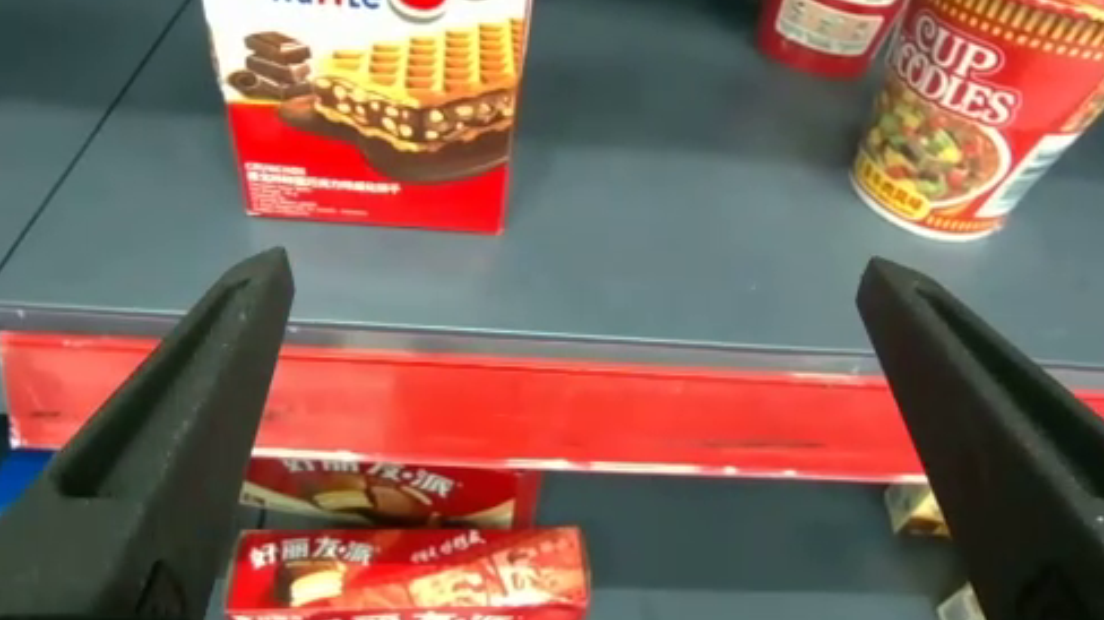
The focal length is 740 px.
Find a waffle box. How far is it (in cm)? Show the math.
Pixel: (363, 50)
Edge pixels: (218, 63), (523, 63)
Apparent size = 523 - 218 = 305 px
Real size ≈ 10.3 cm
Distance from the camera = focal length * real size / apparent size = 740 * 10.3 / 305 = 25.0 cm
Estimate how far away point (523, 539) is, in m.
0.564
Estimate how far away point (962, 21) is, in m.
0.269
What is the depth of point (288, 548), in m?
0.540
